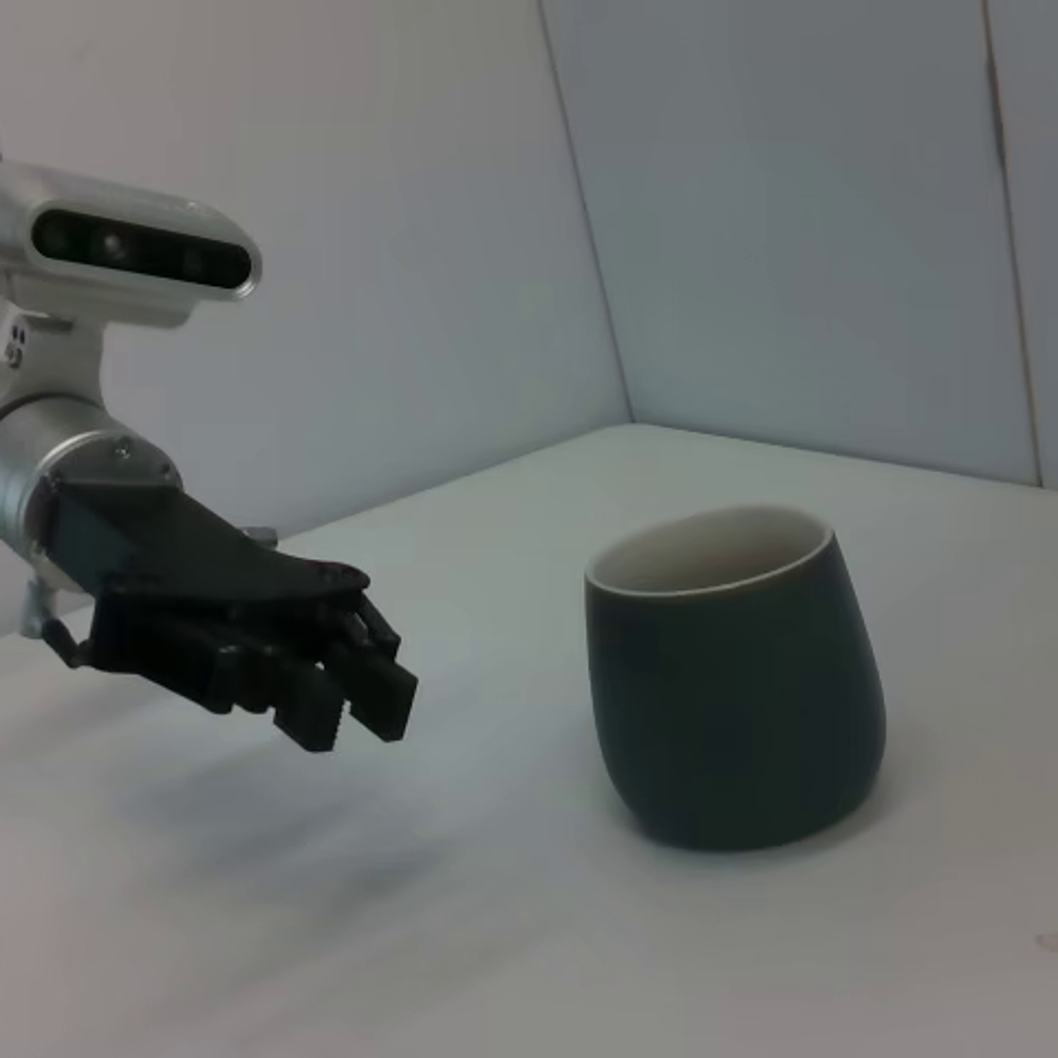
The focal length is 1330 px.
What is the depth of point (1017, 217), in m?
0.64
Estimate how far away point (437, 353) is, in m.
0.97
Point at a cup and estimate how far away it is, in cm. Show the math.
Location: (735, 682)
Endpoints: (592, 706), (872, 655)
Size in the image = sqrt((872 - 592)**2 + (706 - 655)**2) = 285 px
Real size ~ 9.3 cm
Distance from the camera = focal length * real size / size in the image = 1330 * 9.3 / 285 = 43.4 cm
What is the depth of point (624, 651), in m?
0.43
